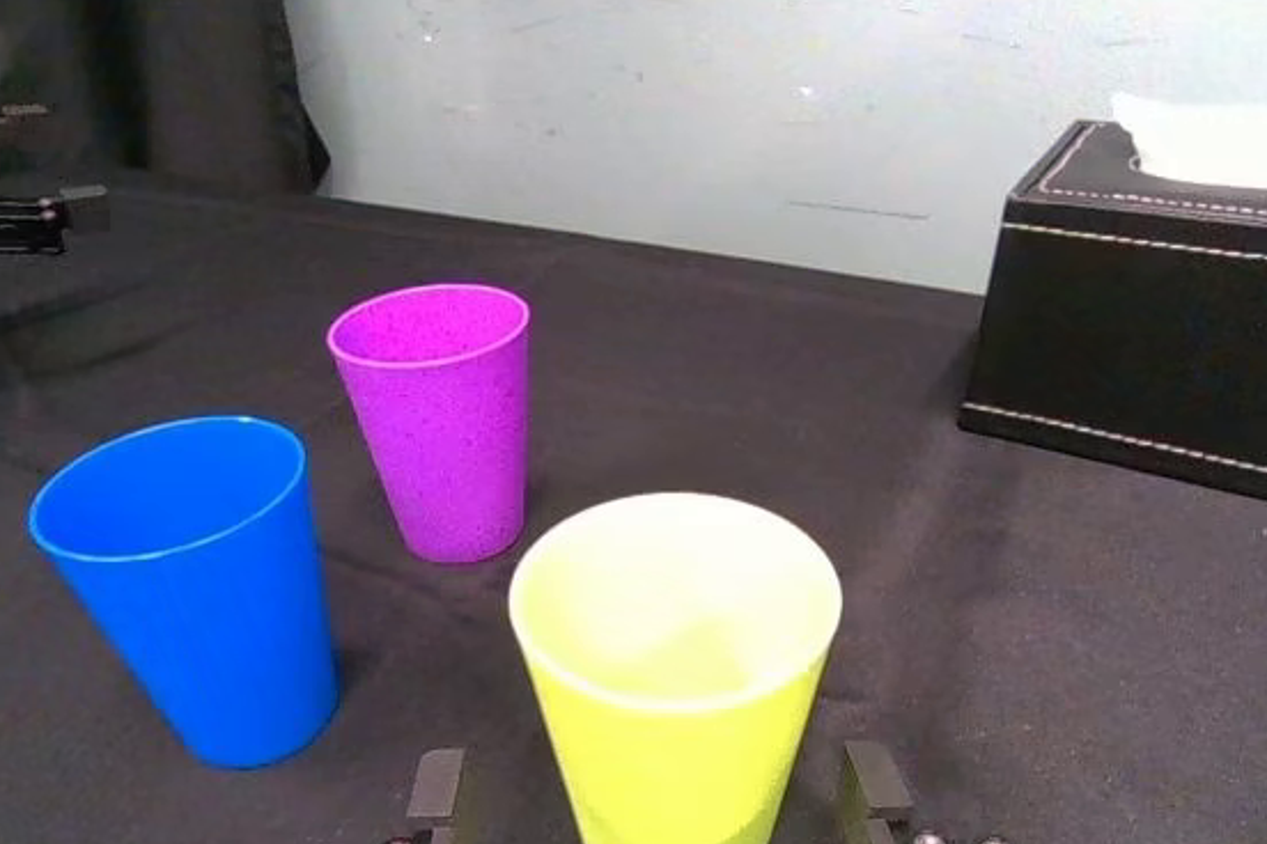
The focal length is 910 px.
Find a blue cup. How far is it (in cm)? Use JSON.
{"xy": [193, 583], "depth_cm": 19.9}
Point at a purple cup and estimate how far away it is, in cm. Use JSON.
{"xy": [437, 418], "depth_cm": 27.3}
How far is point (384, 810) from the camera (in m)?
0.235
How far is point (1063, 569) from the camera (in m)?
0.299
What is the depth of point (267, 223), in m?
0.652
